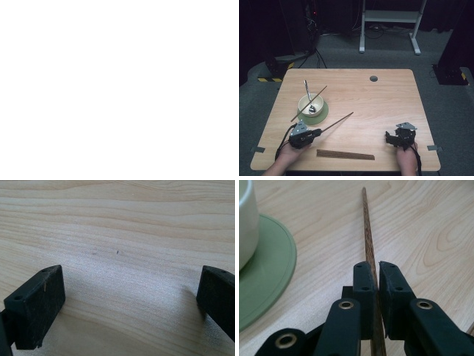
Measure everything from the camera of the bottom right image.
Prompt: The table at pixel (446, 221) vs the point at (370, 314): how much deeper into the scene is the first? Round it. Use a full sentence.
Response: Measured from the camera, the table at pixel (446, 221) sits behind the point at (370, 314) by 6 inches.

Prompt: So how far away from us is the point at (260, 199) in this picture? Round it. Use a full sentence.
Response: Relative to the camera, the point at (260, 199) sits at a depth of 9 inches.

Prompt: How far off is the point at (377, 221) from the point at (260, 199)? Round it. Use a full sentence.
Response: From the point at (260, 199) to the point at (377, 221) it is 6 inches.

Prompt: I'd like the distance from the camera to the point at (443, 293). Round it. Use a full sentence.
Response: From the viewpoint of this photo, the point at (443, 293) is 6 inches away.

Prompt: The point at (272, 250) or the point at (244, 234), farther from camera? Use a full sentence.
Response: For the point at (272, 250) versus the point at (244, 234), the deeper object is the point at (272, 250).

